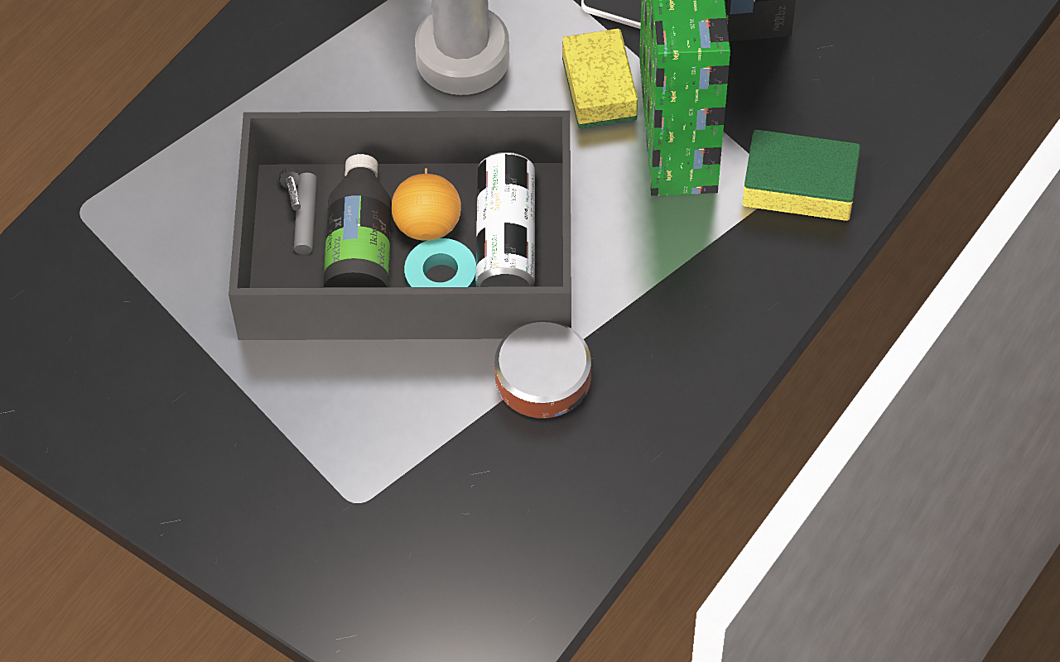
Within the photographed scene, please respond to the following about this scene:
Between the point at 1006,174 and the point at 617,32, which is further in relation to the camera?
the point at 1006,174

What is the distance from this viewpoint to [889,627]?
204.0 centimetres

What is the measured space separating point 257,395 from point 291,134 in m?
0.257

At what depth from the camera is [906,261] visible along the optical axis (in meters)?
3.073

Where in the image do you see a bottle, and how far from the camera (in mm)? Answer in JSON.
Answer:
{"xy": [358, 228], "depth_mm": 2209}

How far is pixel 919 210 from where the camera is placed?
3.114 m

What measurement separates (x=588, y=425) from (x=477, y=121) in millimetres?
308

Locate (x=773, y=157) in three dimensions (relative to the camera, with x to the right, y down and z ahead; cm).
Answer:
(22.5, -16.0, 227.5)

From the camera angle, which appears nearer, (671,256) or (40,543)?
(671,256)

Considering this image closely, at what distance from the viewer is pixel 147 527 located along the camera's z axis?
2.122m

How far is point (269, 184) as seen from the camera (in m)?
2.308

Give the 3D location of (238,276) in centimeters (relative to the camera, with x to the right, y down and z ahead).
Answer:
(-25.7, -4.8, 217.3)

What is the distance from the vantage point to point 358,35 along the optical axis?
2405 mm

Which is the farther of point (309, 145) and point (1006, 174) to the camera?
point (1006, 174)

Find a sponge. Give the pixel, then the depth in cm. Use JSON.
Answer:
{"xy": [801, 175], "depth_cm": 226.4}

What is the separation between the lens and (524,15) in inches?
95.10

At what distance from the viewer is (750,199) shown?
2.277 metres

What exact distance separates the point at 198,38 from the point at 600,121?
407mm

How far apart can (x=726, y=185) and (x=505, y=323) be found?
0.266m
